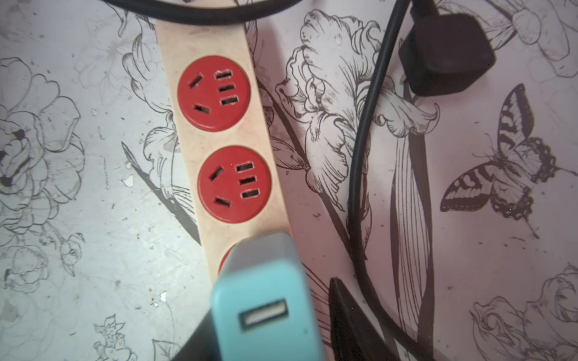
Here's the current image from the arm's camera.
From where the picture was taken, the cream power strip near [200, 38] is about 0.106 metres away.
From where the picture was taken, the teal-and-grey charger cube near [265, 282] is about 0.058 metres away.
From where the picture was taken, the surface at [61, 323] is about 0.126 metres away.
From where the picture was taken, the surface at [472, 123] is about 0.138 metres away.
